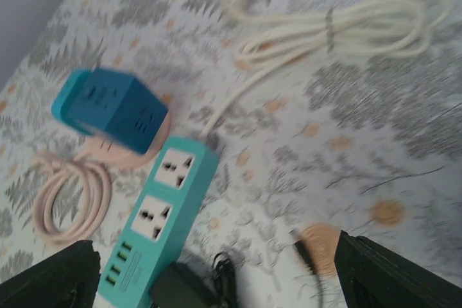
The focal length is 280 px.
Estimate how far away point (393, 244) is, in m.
0.198
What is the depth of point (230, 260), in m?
0.234
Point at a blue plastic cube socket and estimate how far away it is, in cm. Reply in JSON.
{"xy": [141, 256], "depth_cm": 23.8}
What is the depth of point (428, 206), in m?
0.199
